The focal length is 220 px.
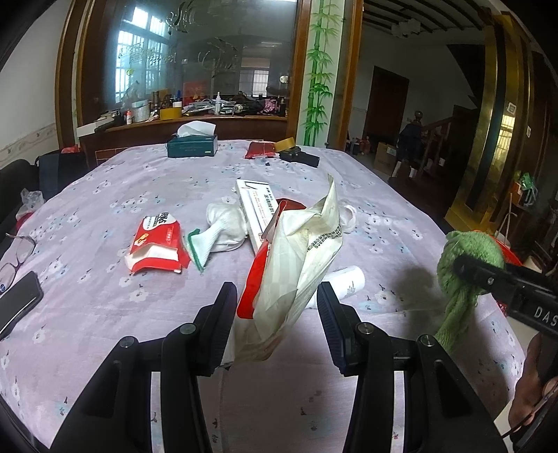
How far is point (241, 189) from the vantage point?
261 mm

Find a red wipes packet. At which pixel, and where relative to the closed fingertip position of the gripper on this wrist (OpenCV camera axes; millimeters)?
(157,244), offset (-137, -21, 87)

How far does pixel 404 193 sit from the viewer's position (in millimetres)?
2512

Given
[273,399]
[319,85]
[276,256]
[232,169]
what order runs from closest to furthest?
1. [276,256]
2. [273,399]
3. [232,169]
4. [319,85]

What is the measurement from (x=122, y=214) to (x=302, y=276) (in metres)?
0.347

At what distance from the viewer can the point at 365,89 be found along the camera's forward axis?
3590 millimetres

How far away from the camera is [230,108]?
831 millimetres

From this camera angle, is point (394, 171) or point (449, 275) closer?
point (449, 275)

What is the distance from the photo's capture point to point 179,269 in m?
0.213

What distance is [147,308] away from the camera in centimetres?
17.4

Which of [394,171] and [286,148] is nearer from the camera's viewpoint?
[286,148]

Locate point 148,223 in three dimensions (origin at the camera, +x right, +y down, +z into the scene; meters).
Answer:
(-0.172, -0.012, 0.250)

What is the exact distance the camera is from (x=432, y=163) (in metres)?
2.523

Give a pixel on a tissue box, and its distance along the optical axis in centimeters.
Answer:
(191, 145), 54.7 centimeters

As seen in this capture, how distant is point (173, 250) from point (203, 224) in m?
0.086

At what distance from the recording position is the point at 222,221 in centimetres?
22.9

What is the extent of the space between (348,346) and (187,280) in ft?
0.625

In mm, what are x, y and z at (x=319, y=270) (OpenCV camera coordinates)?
(23, 21, 114)

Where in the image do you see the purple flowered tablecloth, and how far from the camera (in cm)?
(104, 195), 34.9 cm

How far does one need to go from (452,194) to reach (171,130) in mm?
2910

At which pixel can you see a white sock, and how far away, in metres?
(219, 230), 0.226 metres
